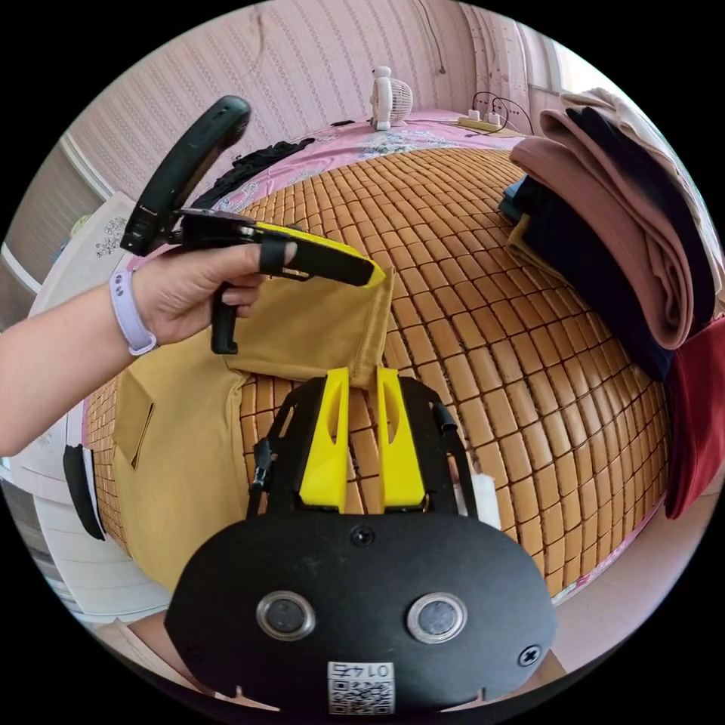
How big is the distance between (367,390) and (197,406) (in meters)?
0.258

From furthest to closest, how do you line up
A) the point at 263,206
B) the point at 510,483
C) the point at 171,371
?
the point at 263,206 > the point at 171,371 > the point at 510,483

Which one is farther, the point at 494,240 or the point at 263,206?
the point at 263,206

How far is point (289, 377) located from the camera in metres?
0.226

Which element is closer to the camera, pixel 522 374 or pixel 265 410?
pixel 522 374

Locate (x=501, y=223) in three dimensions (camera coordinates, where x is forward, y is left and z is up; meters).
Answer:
(0.244, -0.220, 0.232)

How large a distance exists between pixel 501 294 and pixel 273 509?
0.276 meters

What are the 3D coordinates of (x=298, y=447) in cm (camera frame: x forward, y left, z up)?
(7.3, 2.3, -2.9)

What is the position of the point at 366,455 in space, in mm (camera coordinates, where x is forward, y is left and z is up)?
(186, -4, -78)

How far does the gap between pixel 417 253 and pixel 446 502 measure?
282 mm

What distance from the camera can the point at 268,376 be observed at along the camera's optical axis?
243 mm

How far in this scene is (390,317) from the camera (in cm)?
22.6

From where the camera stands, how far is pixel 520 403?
0.550ft

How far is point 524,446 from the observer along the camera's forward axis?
155 millimetres

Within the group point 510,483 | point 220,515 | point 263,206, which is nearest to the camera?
point 510,483

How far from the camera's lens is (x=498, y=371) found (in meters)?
0.183

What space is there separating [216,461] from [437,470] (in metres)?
0.275

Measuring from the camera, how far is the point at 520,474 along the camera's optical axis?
14.7 cm

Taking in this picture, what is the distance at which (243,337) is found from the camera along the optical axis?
0.256m

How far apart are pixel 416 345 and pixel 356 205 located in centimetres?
30.8

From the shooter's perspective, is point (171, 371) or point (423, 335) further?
point (171, 371)

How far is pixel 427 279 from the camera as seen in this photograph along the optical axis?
0.235 metres

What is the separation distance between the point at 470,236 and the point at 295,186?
0.491 m
